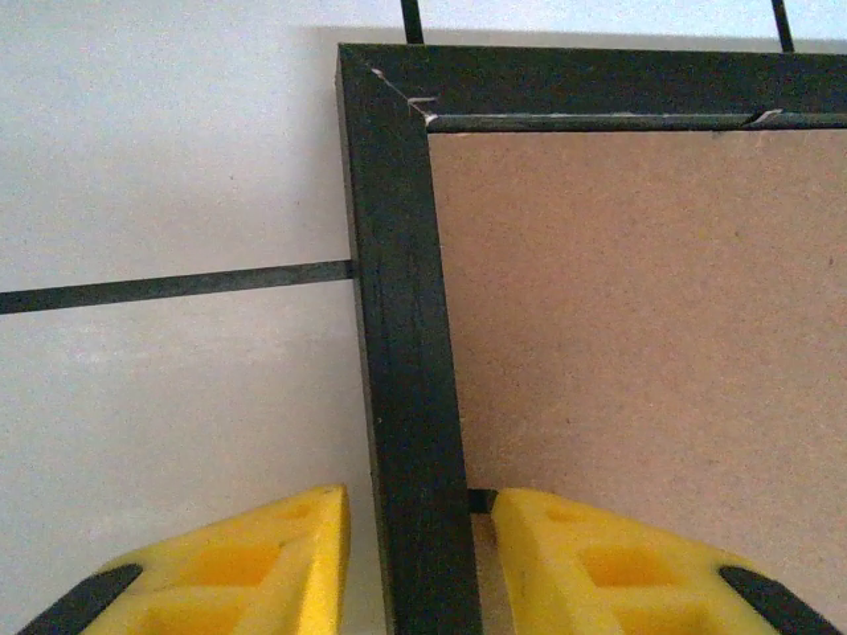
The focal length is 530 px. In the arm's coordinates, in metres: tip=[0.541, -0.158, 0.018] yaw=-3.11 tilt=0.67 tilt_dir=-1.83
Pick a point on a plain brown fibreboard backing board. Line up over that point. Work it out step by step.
Plain brown fibreboard backing board: pixel (645, 283)
Where the gripper would land: (428, 511)
Offset right in the picture ≈ 0.050 m
Offset up in the picture ≈ 0.045 m
Picture right, in the arm's axes = (cos(yaw), sin(yaw)) = (cos(-3.11), sin(-3.11)) = (-1.000, -0.032)
Picture up, in the arm's axes = (-sin(yaw), cos(yaw)) = (0.032, -1.000)
Move = offset right · picture right + offset up · picture up = 0.050 · (-1.000, -0.032) + 0.045 · (0.032, -1.000) = (-0.049, -0.047) m
Goal = tip + move = (0.541, -0.158) + (-0.049, -0.047) = (0.492, -0.205) m
Length of the move = √((-0.049)² + (-0.047)²) = 0.068 m
Lined up to begin with (within 0.02 m)? 0.068 ≥ 0.02, so no
